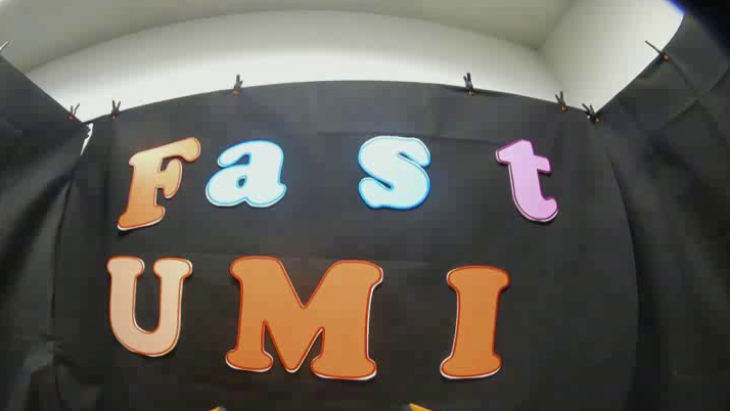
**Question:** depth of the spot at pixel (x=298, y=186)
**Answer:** It's about 85.0 centimeters away.

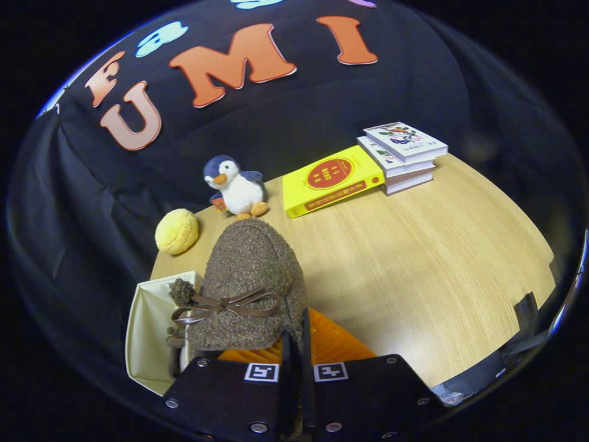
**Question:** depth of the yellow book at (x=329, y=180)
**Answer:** It's about 50.2 centimeters away.

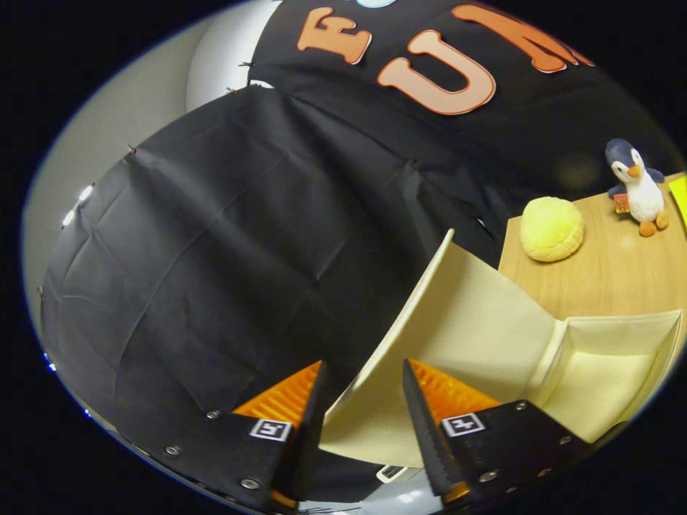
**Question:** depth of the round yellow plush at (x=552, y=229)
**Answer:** It's about 33.2 centimeters away.

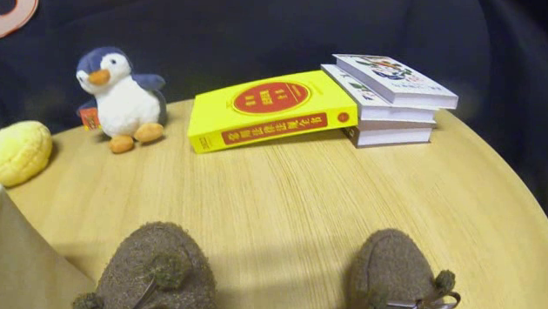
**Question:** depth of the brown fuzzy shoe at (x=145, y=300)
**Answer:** It's about 10.3 centimeters away.

